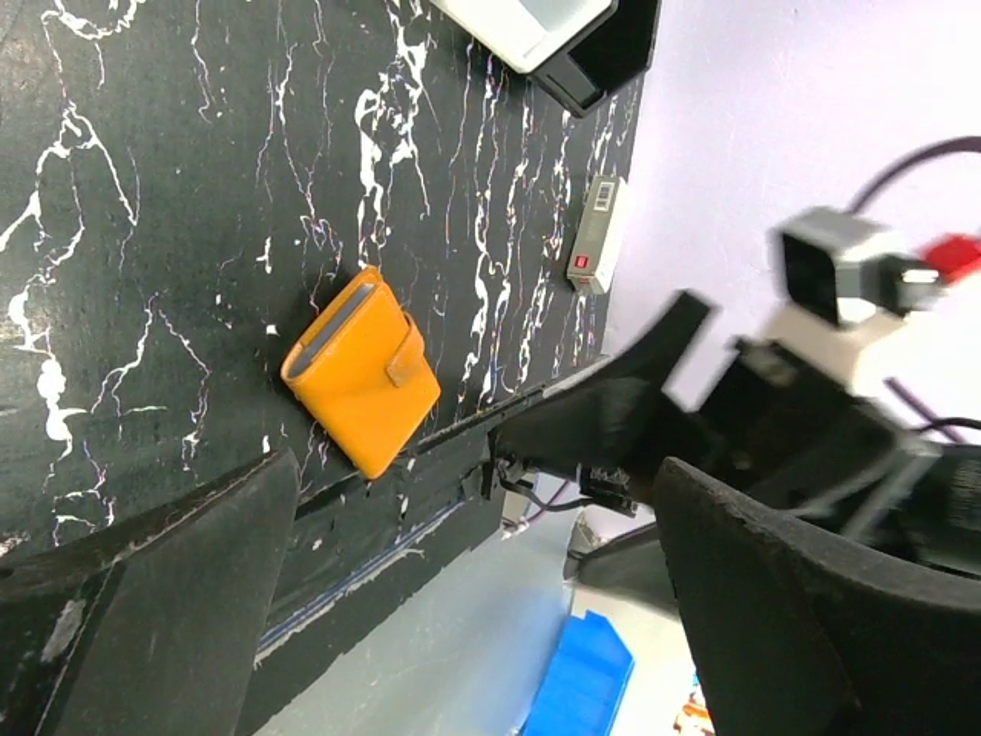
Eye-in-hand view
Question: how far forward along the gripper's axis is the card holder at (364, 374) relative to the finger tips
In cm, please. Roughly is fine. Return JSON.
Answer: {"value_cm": 12}

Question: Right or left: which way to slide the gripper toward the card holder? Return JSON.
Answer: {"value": "left"}

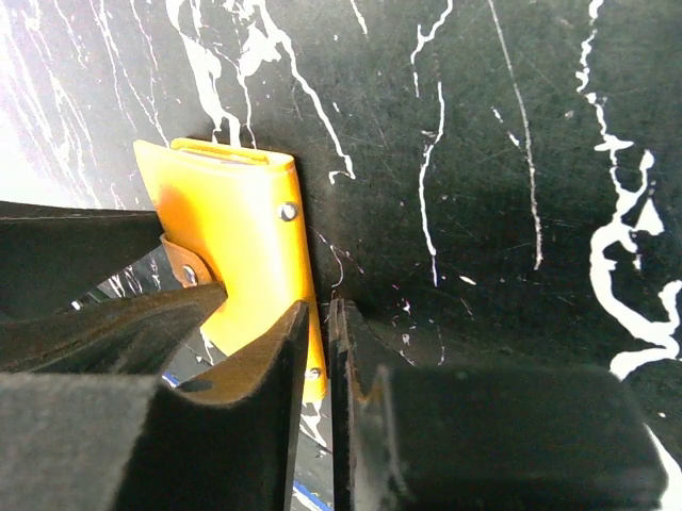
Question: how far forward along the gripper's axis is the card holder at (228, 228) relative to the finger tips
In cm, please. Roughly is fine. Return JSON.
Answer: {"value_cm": 2}

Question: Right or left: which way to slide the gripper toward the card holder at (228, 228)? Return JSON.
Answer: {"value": "left"}

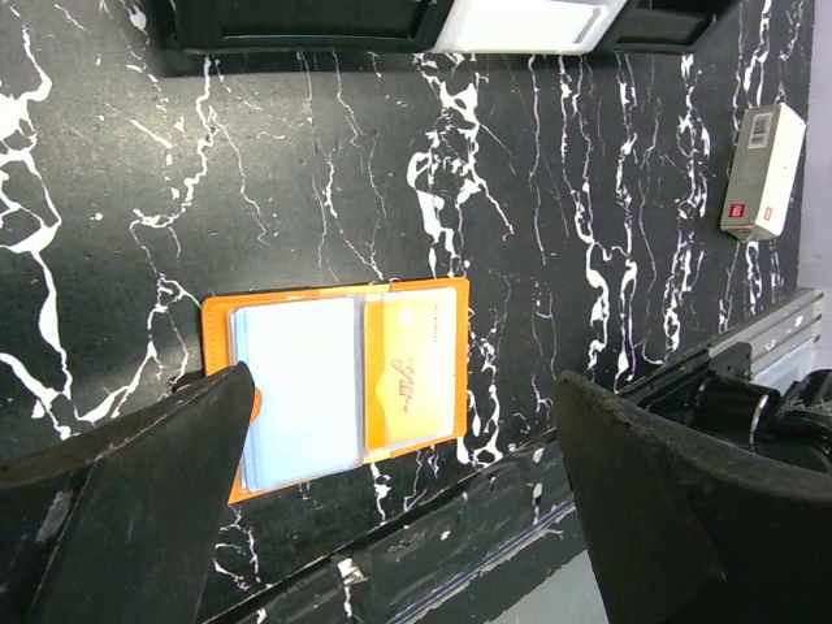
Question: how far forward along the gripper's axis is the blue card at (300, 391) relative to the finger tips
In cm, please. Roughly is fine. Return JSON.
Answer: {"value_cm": 5}

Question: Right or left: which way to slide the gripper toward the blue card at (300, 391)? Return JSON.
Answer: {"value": "left"}

